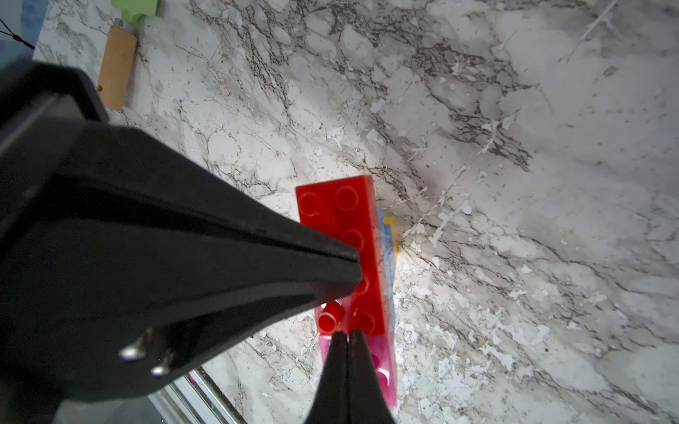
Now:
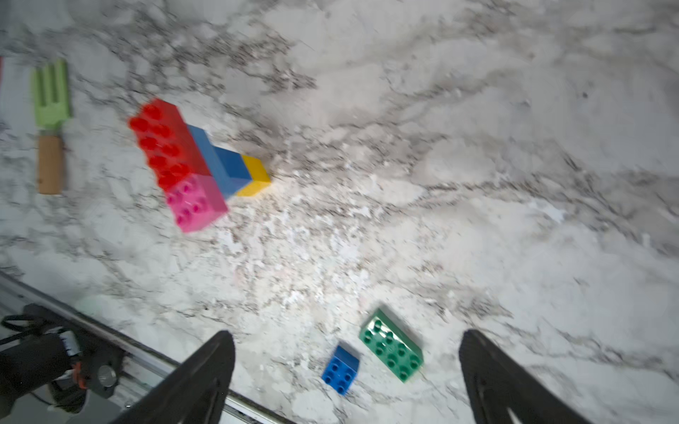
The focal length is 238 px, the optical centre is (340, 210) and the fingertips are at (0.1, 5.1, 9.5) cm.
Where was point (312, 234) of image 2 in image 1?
[420, 342]
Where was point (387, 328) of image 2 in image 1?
out of view
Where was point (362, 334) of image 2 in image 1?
out of view
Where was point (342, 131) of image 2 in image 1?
[532, 249]
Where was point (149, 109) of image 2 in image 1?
[343, 190]
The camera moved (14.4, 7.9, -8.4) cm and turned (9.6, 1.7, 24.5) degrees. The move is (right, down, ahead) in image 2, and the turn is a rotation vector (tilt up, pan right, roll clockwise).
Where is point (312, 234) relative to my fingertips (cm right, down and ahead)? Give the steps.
Same point in image 1: (420, 342)
Lens distortion: small
Corrected for the turn = (420, 342) rotated by (-9.6, -1.7, -24.5) degrees = (480, 346)
Shift in x = 480 − 312 = 168 px
Pixels from centre = 480 − 340 = 140 px
Depth = (focal length × move right − pixels from centre × move ahead) ÷ shift = (238 × 14.4 − 140 × (-8.4)) ÷ 168 = (3427.2 − (-1176)) ÷ 168 = 4603.2 ÷ 168 = 27.4 cm
Right of the camera ≈ -3.2 cm
Down from the camera ≈ 2.6 cm
From the fingertips = (right, down, depth) − fingertips = (-3.2, 2.6, 27.4) − (0.1, 5.1, 9.5) = (-3.3, -2.5, 17.9) cm
Between the fingers? no
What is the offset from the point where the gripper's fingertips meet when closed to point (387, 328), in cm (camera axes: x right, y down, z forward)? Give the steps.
Same point in image 1: out of view, so can't triangulate
Depth by eye ≈ 24.6 cm
Right of the camera ≈ 4.9 cm
Down from the camera ≈ 11.4 cm
From the fingertips = (right, down, depth) − fingertips = (4.9, 11.4, 24.6) − (0.1, 5.1, 9.5) = (4.8, 6.3, 15.1) cm
Between the fingers? no
